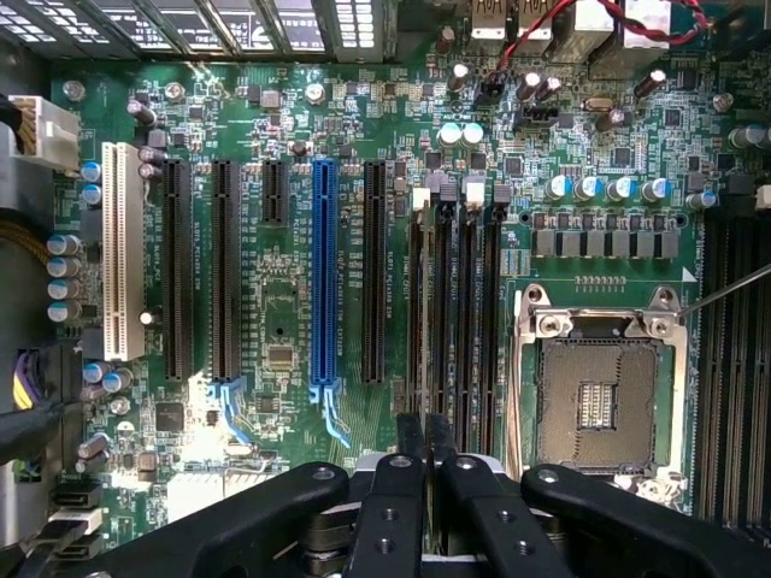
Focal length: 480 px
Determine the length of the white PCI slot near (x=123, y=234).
84 mm
